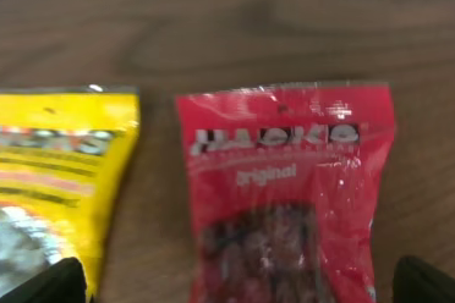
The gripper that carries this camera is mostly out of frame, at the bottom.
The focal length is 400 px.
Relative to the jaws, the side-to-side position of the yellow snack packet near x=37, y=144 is 10.6 centimetres to the left.
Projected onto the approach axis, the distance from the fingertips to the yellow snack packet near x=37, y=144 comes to 12.1 centimetres.
